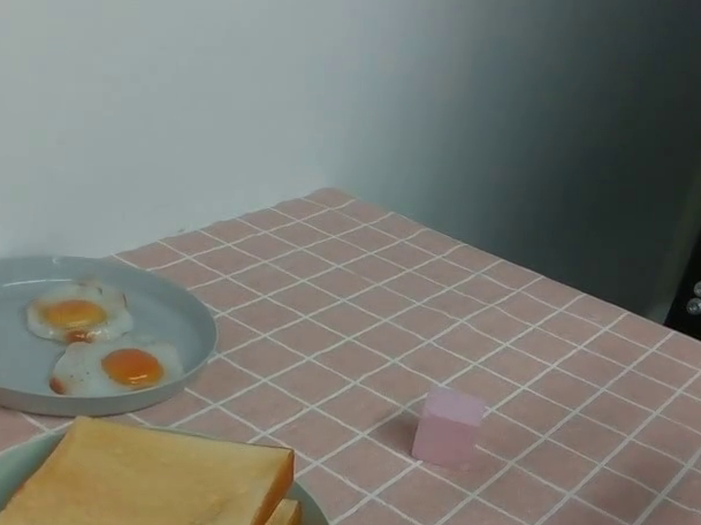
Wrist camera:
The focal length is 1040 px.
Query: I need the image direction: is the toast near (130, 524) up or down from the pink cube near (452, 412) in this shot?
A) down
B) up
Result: A) down
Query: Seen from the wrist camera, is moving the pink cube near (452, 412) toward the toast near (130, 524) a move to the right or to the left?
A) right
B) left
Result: B) left
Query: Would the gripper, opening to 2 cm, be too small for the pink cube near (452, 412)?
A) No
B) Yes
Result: B) Yes
